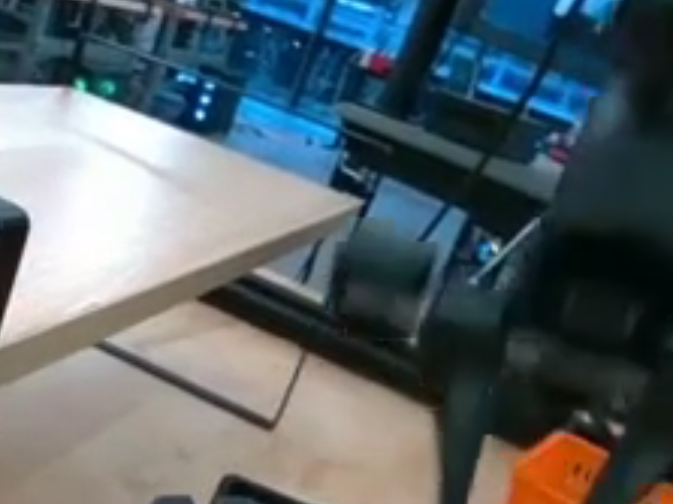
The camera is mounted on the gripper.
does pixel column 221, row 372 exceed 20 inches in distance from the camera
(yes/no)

Yes.

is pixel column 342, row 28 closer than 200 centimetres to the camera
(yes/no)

No.

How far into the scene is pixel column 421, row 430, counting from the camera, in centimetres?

69.6

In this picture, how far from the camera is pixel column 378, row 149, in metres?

1.258

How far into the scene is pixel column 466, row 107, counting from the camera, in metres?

1.242

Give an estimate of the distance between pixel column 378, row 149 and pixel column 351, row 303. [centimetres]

89.2

